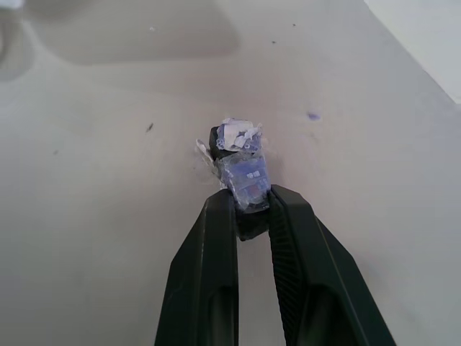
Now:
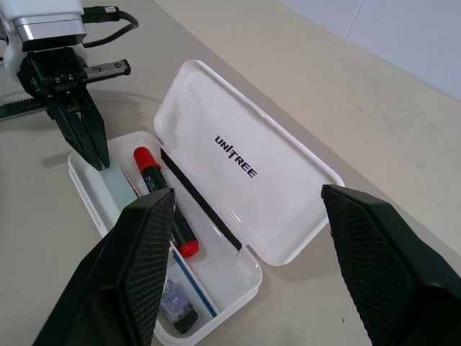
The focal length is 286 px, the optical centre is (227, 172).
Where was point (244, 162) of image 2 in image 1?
out of view
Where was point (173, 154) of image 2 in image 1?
out of view
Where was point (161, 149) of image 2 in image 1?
out of view
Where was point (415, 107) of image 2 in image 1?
out of view
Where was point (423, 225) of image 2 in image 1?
[369, 27]
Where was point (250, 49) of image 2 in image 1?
out of view
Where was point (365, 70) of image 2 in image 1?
out of view
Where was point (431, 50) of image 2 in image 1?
out of view
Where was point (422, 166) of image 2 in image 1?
out of view
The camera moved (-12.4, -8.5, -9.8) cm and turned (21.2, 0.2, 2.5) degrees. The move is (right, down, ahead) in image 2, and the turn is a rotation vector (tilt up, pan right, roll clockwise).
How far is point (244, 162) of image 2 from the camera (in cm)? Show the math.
Match in image 1: out of view, so can't triangulate
Estimated depth ~ 24.6 cm
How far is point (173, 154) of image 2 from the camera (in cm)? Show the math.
Match in image 1: out of view, so can't triangulate
Estimated depth ~ 28.8 cm
